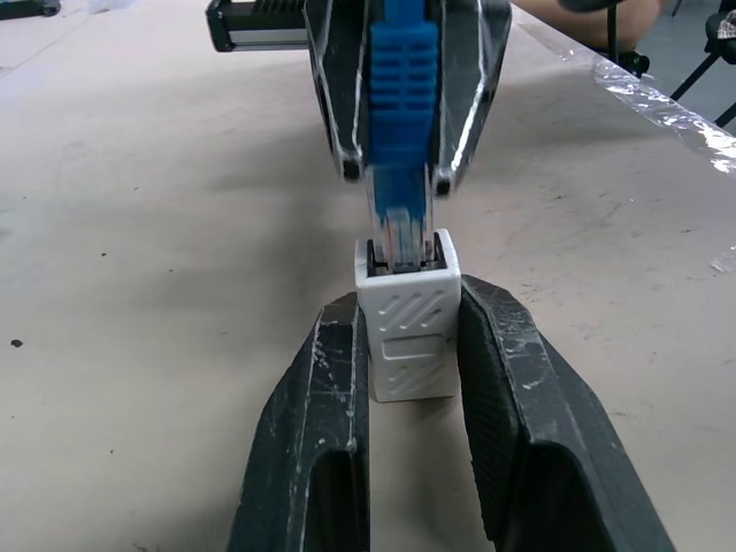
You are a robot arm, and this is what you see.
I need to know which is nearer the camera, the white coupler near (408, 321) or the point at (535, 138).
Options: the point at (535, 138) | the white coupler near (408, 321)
the white coupler near (408, 321)
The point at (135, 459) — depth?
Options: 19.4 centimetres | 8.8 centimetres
8.8 centimetres
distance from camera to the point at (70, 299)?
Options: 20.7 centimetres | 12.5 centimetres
12.5 centimetres
